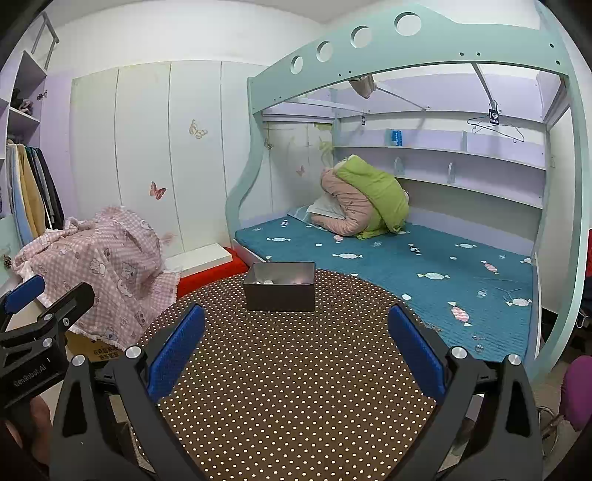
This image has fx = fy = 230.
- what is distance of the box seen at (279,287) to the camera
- 17.1 inches.
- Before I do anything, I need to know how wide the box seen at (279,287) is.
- Roughly 5.6 inches.
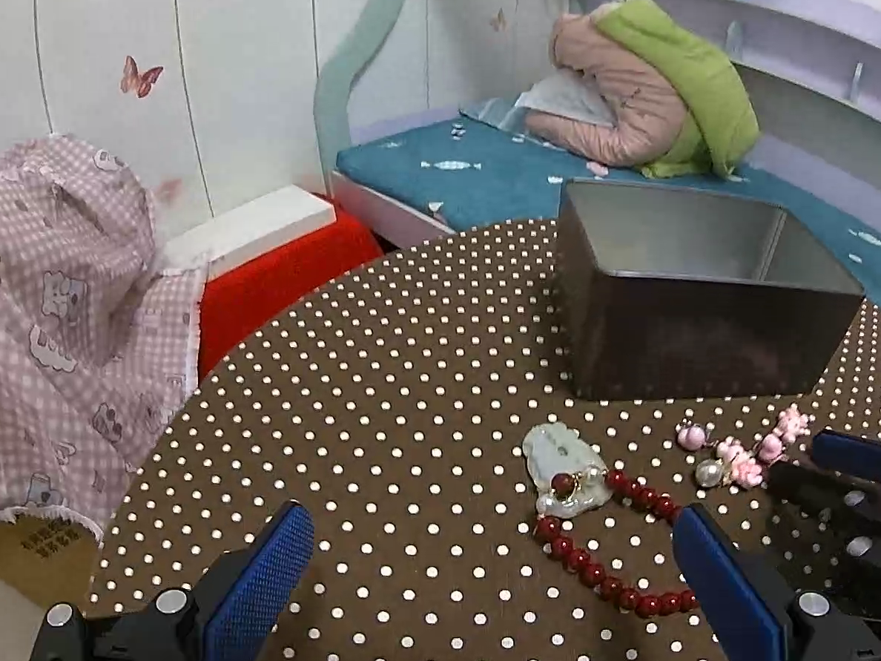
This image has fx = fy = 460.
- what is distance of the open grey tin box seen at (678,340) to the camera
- 7.1 inches.
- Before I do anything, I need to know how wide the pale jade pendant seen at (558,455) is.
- Roughly 1.1 inches.
